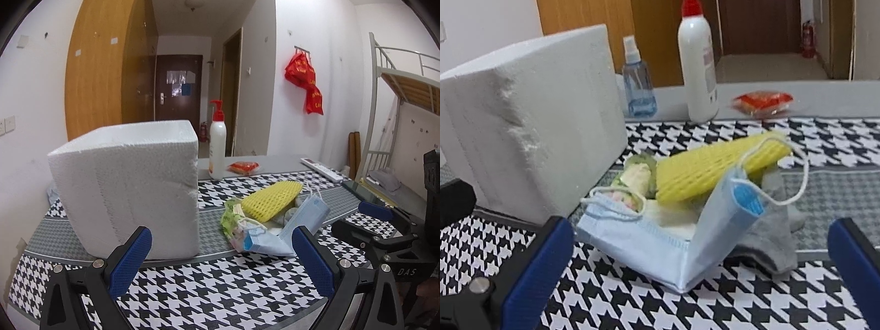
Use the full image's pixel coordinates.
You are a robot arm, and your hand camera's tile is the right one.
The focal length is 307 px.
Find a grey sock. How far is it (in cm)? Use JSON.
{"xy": [770, 241], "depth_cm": 19.5}
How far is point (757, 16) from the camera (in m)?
3.627
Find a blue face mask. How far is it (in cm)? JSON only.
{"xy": [678, 244], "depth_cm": 22.3}
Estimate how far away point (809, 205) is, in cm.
25.4
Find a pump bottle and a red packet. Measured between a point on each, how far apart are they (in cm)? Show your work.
Pump bottle: at (697, 61), depth ≈ 39.5 cm
Red packet: at (763, 101), depth ≈ 42.0 cm
Offset across the image ≈ 10.3 cm
Depth offset = 42.0 - 39.5 = 2.5 cm
Total distance = sqrt(offset across the image^2 + depth offset^2) = sqrt(10.3^2 + 2.5^2) = 10.6 cm
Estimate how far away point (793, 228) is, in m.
0.228
